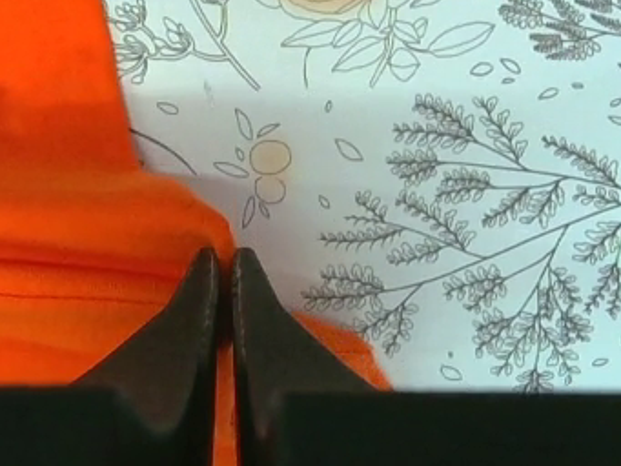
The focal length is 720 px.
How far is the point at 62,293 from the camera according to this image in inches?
8.18

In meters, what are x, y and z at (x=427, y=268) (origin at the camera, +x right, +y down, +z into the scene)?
(0.035, 0.011, 0.228)

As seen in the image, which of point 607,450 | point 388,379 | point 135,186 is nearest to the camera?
point 607,450

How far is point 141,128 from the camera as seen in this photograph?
0.218 m

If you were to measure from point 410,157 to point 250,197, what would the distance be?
0.167 ft

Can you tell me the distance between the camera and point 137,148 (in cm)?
21.9

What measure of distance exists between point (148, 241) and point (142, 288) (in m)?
0.015

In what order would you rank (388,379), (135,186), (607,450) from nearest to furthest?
(607,450) < (135,186) < (388,379)

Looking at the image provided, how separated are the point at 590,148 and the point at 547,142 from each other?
0.52 inches

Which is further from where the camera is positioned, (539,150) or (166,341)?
(539,150)

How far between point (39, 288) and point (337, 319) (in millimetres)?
92

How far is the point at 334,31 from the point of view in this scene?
0.217 metres

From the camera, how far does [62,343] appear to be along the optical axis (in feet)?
0.694

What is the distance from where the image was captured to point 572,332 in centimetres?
23.2

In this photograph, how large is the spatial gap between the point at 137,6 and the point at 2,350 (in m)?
0.113

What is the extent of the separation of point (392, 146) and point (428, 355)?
66 millimetres

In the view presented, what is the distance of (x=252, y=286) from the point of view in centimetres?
12.0

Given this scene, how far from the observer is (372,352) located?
230 millimetres

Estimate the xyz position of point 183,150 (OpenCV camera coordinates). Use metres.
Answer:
(-0.040, -0.026, 0.220)

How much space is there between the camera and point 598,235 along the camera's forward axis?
0.228 m

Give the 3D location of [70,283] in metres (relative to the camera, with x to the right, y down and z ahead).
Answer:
(-0.071, 0.015, 0.207)

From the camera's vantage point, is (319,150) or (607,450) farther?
(319,150)

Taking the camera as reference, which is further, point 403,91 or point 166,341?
point 403,91
